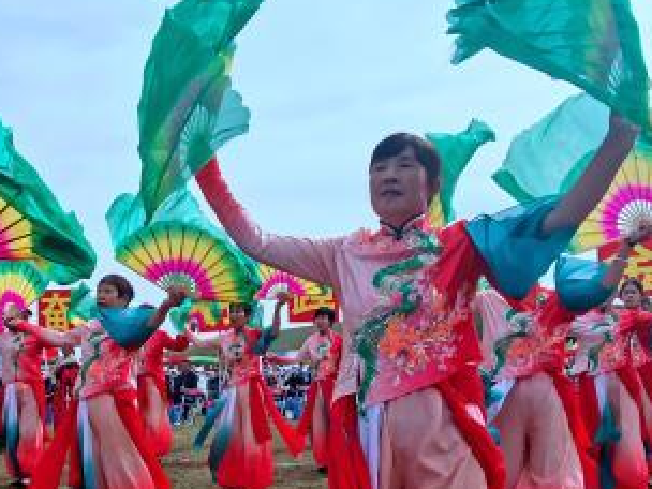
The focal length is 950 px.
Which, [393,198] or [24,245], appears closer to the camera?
[393,198]

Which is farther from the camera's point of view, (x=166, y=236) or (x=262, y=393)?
(x=262, y=393)

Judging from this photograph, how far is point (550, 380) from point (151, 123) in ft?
10.8

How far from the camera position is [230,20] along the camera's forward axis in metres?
3.11

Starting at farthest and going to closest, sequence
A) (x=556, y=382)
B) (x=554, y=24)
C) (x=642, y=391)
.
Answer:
1. (x=642, y=391)
2. (x=556, y=382)
3. (x=554, y=24)

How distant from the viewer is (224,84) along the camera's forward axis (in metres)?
3.22

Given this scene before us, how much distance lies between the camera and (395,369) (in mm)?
3099

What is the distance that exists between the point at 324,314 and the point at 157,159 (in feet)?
24.3

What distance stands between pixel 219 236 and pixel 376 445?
125 inches

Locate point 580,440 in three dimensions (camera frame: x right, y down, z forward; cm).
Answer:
(152, 120, 599)

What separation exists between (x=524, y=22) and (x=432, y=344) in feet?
3.28

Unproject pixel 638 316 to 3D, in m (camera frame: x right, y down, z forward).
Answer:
(2.50, 0.61, 8.20)

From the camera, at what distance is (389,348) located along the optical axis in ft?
10.3

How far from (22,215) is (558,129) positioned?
2554 mm

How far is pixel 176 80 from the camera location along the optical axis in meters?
3.13

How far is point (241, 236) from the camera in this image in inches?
135

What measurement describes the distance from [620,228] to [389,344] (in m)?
3.23

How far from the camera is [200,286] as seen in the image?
20.4ft

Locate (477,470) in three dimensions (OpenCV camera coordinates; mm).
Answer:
(472, 716, 3050)

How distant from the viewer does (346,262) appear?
3364 millimetres

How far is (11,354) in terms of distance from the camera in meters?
11.3

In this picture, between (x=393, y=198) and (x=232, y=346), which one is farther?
(x=232, y=346)

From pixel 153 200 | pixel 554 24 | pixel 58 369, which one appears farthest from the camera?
pixel 58 369
